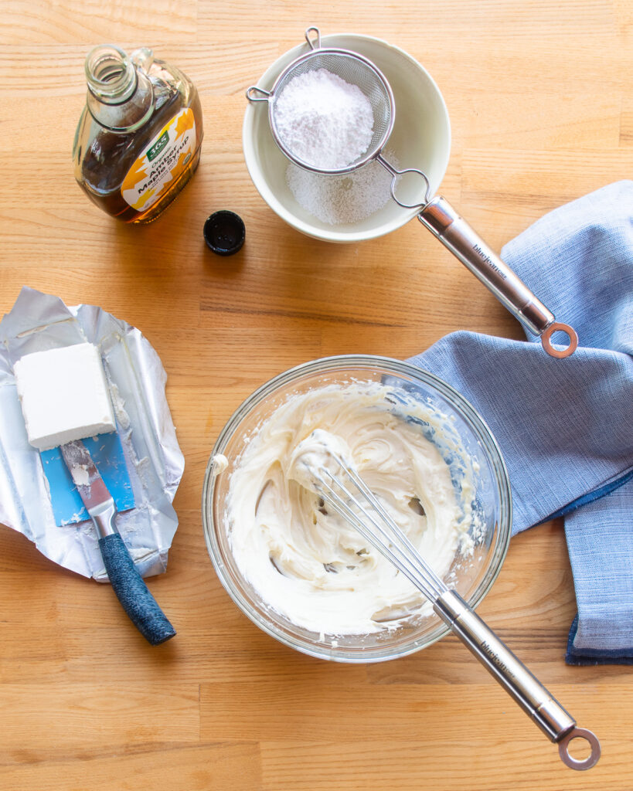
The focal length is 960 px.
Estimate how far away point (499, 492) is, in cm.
67.0
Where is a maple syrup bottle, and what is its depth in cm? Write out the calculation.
Location: (136, 133)
Opposite edges: (136, 51), (136, 222)
Apparent span = 222 - 51 = 171 px
True span ≈ 11.5 cm
Distance = focal length * true span / apparent span = 960 * 11.5 / 171 = 64.6 cm
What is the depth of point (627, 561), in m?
0.698
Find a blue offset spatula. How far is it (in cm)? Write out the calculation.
Location: (115, 546)
Opposite edges: (69, 443), (158, 644)
Apparent span = sqrt((158 - 69)^2 + (644 - 443)^2) = 220 px
True span ≈ 15.6 cm
Distance = focal length * true span / apparent span = 960 * 15.6 / 220 = 68.1 cm
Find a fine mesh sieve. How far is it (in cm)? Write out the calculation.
Location: (429, 205)
Opposite edges: (296, 59), (569, 353)
Apparent span = sqrt((569 - 296)^2 + (353 - 59)^2) = 401 px
True span ≈ 26.6 cm
Distance = focal length * true span / apparent span = 960 * 26.6 / 401 = 63.7 cm
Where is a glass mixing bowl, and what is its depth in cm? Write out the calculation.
Location: (482, 501)
Opposite edges: (212, 558), (499, 456)
Apparent span = sqrt((499 - 212)^2 + (558 - 456)^2) = 305 px
True span ≈ 21.5 cm
Distance = focal length * true span / apparent span = 960 * 21.5 / 305 = 67.7 cm
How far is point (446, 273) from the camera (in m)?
0.721
